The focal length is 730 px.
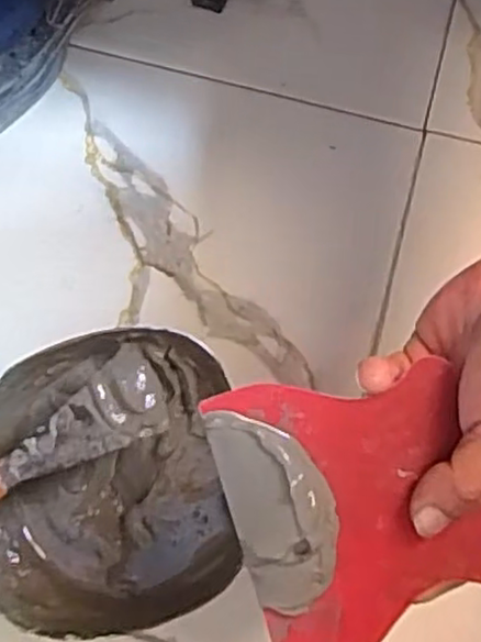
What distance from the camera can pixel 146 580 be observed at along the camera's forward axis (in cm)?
47.9

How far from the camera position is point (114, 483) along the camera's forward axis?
1.645ft

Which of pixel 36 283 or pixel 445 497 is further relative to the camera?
pixel 36 283

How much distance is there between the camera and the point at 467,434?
31.5 centimetres

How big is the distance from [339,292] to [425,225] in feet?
0.280

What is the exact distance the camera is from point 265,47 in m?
0.589

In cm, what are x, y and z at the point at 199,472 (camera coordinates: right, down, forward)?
(-2.5, 9.0, 47.7)

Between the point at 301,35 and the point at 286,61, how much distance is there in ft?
0.095

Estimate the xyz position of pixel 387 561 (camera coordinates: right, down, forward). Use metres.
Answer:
(0.063, 0.099, 0.335)

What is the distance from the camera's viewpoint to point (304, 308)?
0.552 metres

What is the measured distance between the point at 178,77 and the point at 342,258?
0.205 m

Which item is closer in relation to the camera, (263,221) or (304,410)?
(304,410)

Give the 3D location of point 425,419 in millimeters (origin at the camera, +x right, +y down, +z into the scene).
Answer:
(80, 40, 329)

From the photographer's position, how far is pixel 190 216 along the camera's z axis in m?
0.569

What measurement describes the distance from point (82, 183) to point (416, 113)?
10.97 inches

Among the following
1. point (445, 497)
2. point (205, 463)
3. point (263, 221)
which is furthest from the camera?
point (263, 221)

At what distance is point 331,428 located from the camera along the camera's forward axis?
1.075ft

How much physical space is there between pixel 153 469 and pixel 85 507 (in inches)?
1.99

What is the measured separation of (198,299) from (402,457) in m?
0.258

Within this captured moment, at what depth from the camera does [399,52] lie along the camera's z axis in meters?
0.593

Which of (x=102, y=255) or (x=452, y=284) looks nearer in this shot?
(x=452, y=284)

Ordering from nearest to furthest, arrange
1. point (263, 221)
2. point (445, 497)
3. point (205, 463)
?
point (445, 497) → point (205, 463) → point (263, 221)

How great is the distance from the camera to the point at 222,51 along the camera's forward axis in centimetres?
59.2
